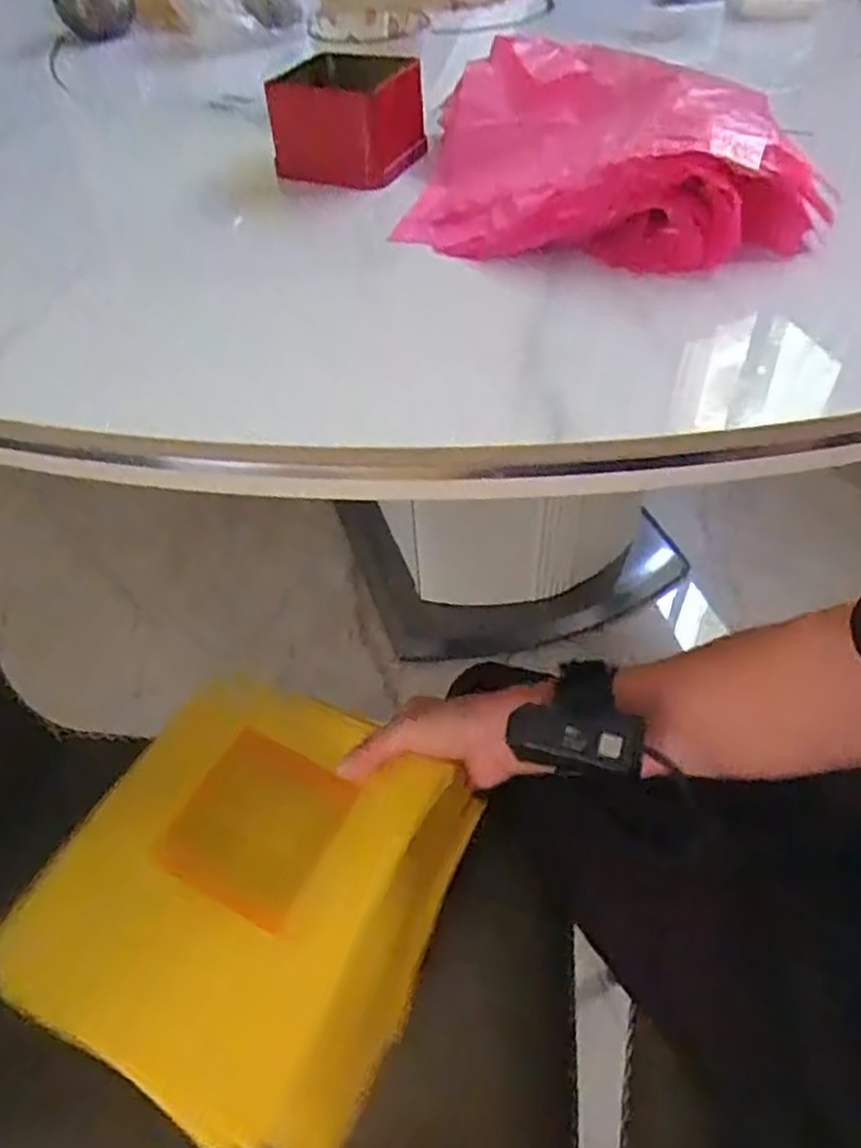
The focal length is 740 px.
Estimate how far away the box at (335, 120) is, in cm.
57.4
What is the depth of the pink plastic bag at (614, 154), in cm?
49.9
